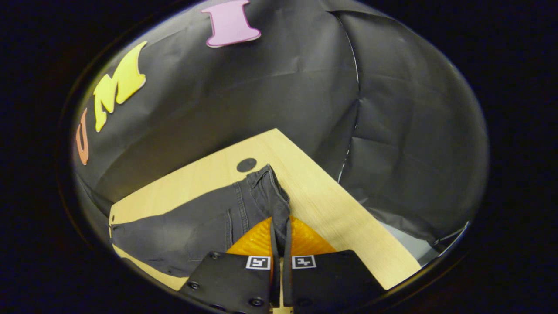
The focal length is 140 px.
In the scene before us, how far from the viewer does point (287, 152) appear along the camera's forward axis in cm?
36.4

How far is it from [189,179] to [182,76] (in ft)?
1.163

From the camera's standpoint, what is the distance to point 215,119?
395 millimetres

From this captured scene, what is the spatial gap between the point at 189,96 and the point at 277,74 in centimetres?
28.6

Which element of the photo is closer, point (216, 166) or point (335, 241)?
point (335, 241)

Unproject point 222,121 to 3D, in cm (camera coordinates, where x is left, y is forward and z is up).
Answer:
(18.6, 41.1, 14.4)

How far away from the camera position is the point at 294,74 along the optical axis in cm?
39.0

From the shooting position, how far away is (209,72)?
0.290 metres

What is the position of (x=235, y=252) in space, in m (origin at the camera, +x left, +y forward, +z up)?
(0.030, 0.071, -0.069)

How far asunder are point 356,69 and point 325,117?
0.311 m

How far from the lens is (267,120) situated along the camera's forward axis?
47.3 cm

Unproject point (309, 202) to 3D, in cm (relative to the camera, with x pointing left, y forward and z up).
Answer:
(-5.1, 22.6, -8.1)

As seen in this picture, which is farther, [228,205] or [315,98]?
[315,98]

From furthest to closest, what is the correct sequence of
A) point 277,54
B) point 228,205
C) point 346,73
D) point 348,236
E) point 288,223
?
1. point 346,73
2. point 277,54
3. point 228,205
4. point 348,236
5. point 288,223

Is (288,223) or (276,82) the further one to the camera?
(276,82)

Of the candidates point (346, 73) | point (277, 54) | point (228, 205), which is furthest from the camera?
point (346, 73)

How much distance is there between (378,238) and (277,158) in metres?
0.299

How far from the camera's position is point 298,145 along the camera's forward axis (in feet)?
1.875

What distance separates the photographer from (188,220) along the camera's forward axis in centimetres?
20.0

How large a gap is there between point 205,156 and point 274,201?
392mm

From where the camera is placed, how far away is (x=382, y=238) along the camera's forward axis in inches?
5.07

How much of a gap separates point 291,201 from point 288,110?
0.370m

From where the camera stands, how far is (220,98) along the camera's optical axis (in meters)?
0.361
